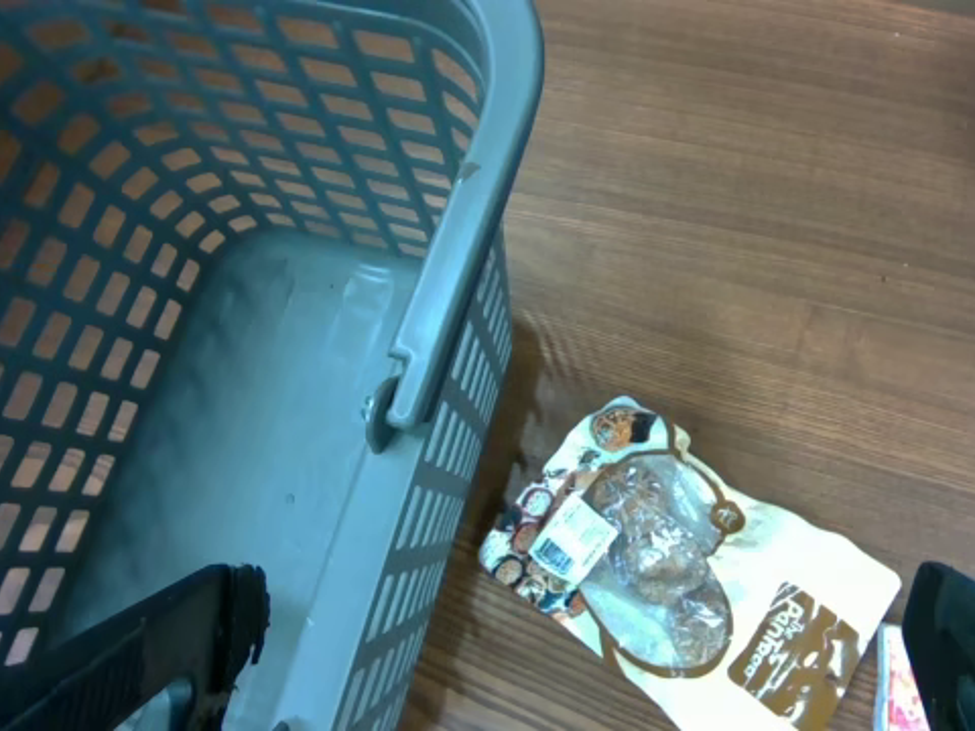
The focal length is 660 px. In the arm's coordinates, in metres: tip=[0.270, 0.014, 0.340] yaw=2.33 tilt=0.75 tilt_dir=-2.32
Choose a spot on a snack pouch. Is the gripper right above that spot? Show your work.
Snack pouch: pixel (724, 600)
Spot straight below the gripper: (605, 573)
Gap right in the image ~ 0.073 m
Gap up in the image ~ -0.015 m
Image right, in the arm's axes = (cos(yaw), sin(yaw)) = (cos(2.33), sin(2.33)) = (-0.688, 0.725)
Image up, in the arm's axes = (-sin(yaw), cos(yaw)) = (-0.725, -0.688)
Move = gap right * image right + gap up * image up = 0.073 * (-0.688, 0.725) + (-0.015) * (-0.725, -0.688) = (-0.039, 0.063) m
New position = tip + move = (0.270, 0.014) + (-0.039, 0.063) = (0.231, 0.077) m
Distance to move = sqrt((-0.039)**2 + 0.063**2) = 0.074 m
Lined up (within 0.02 m)? 0.074 >= 0.02, so no
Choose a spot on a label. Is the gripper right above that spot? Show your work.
Label: pixel (573, 541)
Spot straight below the gripper: (605, 573)
Gap right in the image ~ -0.020 m
Gap up in the image ~ 0.019 m
Image right, in the arm's axes = (cos(yaw), sin(yaw)) = (cos(2.33), sin(2.33)) = (-0.688, 0.725)
Image up, in the arm's axes = (-sin(yaw), cos(yaw)) = (-0.725, -0.688)
Move = gap right * image right + gap up * image up = -0.020 * (-0.688, 0.725) + 0.019 * (-0.725, -0.688) = (0.000, -0.028) m
New position = tip + move = (0.270, 0.014) + (0.000, -0.028) = (0.270, -0.014) m
Distance to move = sqrt(0.000**2 + (-0.028)**2) = 0.028 m
Lined up (within 0.02 m)? 0.028 >= 0.02, so no
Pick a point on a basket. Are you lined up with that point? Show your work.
Basket: pixel (222, 165)
Spot straight below the gripper: (605, 573)
Gap right in the image ~ -0.237 m
Gap up in the image ~ 0.241 m
Image right, in the arm's axes = (cos(yaw), sin(yaw)) = (cos(2.33), sin(2.33)) = (-0.688, 0.725)
Image up, in the arm's axes = (-sin(yaw), cos(yaw)) = (-0.725, -0.688)
Move = gap right * image right + gap up * image up = -0.237 * (-0.688, 0.725) + 0.241 * (-0.725, -0.688) = (-0.012, -0.338) m
New position = tip + move = (0.270, 0.014) + (-0.012, -0.338) = (0.258, -0.324) m
Distance to move = sqrt((-0.012)**2 + (-0.338)**2) = 0.338 m
Lined up (within 0.02 m)? 0.338 >= 0.02, so no
